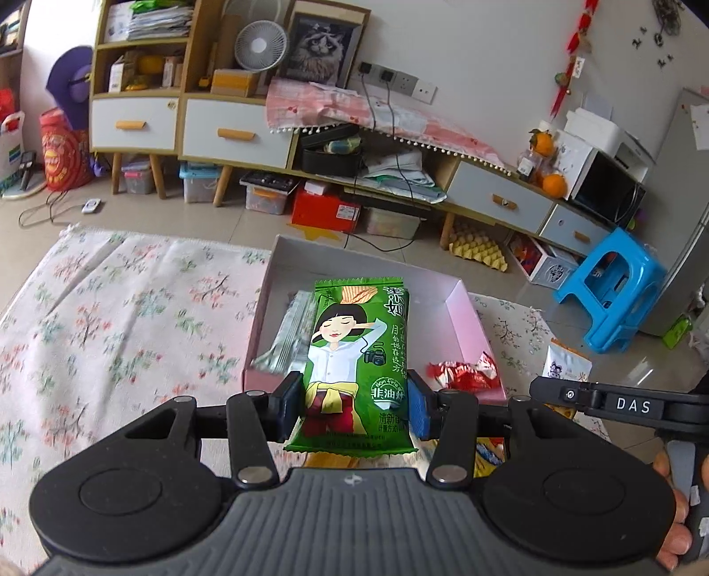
camera to the pink box at (469, 315) distance pls Answer: The camera is 0.393 meters from the pink box at (469, 315).
Find the distance between the silver wrapped bar at (288, 332) and the pink box at (469, 315). Answer: Roughly 0.234 meters.
Report the depth value at the red wrapped candy at (462, 369). Answer: Somewhere near 0.324 meters.
what's the real distance the blue stool at (611, 283) to the red wrapped candy at (462, 369) Answer: Approximately 1.520 meters.
Which would the camera see as farther away: the blue stool at (611, 283) or the green snack packet at (359, 355)? Answer: It would be the blue stool.
Guess how far the surface at (376, 210) is from the lens. Answer: Looks like 1.124 meters.
